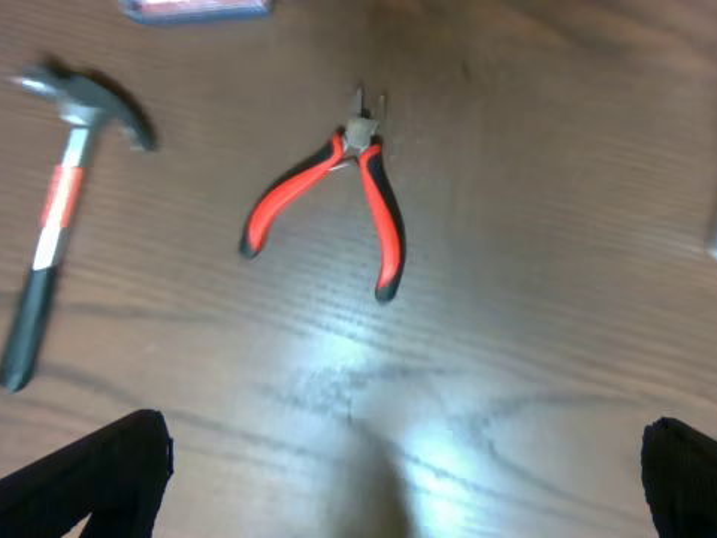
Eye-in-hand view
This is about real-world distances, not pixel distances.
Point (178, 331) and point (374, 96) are 0.17 meters apart.
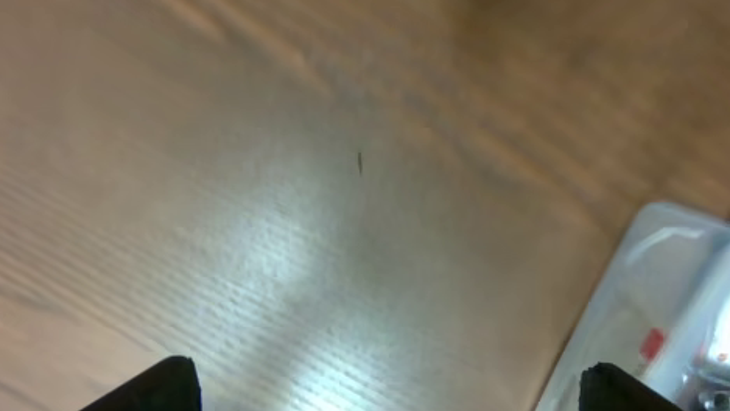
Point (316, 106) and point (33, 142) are 0.15 meters apart.
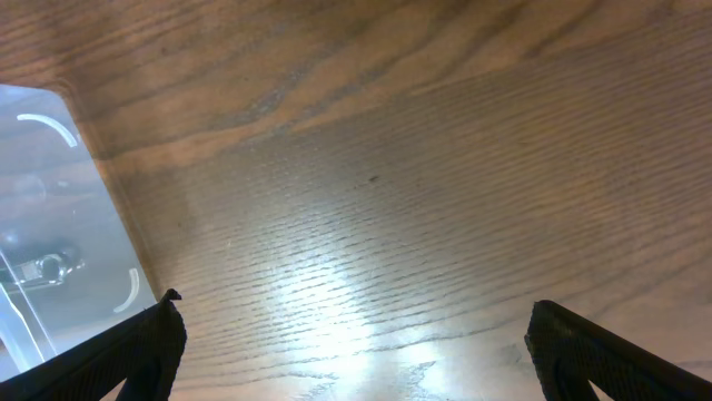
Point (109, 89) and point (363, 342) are 0.24 meters apart.
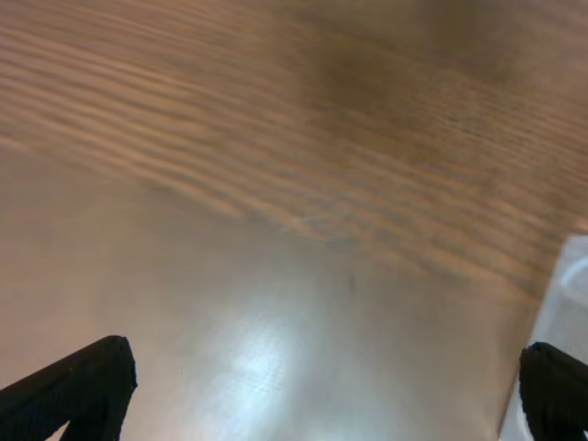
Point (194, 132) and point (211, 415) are 0.21 meters apart.
